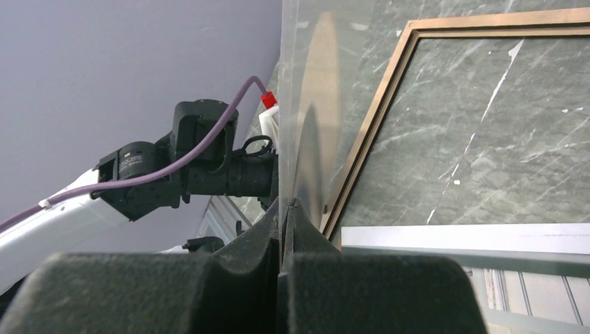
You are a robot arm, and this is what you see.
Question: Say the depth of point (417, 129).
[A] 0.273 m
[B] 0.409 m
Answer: B

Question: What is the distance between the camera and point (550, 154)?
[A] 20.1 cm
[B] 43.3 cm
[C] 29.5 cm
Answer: C

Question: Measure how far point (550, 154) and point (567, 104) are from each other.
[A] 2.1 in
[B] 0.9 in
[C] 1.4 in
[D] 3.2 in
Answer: A

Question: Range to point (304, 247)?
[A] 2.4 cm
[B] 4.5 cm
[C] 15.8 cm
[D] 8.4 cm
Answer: D

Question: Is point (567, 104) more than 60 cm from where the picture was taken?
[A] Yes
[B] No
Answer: B

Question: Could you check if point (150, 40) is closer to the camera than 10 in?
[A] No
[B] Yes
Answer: A

